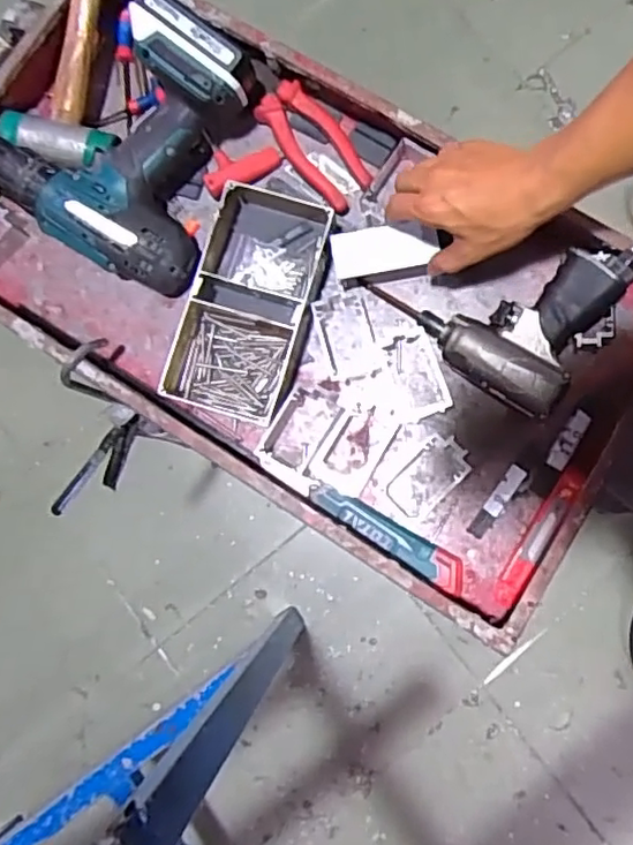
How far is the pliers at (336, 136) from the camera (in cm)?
67.3
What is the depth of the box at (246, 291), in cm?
63.6
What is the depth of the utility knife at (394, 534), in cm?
60.8
